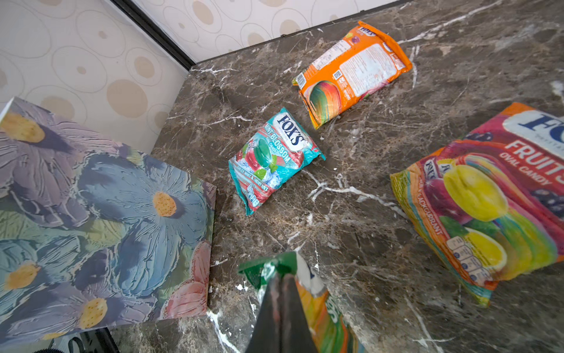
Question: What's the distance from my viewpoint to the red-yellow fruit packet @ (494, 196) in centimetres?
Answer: Approximately 15.7 cm.

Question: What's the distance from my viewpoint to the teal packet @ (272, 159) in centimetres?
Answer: Approximately 31.4 cm.

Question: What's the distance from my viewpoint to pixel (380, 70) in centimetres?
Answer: Approximately 28.1 cm.

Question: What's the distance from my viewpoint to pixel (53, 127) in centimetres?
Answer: Approximately 19.7 cm.

